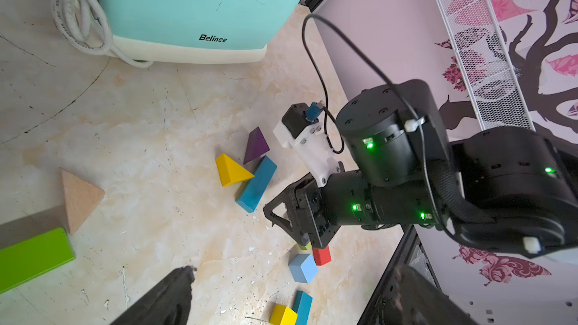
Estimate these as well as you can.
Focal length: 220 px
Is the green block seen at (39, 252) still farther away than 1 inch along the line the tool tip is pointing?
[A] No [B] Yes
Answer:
B
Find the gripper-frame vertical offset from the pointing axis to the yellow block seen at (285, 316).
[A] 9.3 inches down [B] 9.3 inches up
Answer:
A
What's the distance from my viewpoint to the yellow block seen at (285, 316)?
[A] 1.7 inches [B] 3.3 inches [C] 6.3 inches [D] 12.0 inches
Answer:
D
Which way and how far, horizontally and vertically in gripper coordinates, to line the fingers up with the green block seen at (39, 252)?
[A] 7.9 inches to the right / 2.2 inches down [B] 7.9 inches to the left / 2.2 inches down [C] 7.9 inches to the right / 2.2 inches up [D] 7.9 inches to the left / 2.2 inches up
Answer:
B
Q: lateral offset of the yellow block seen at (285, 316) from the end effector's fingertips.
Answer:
0.3 inches to the left
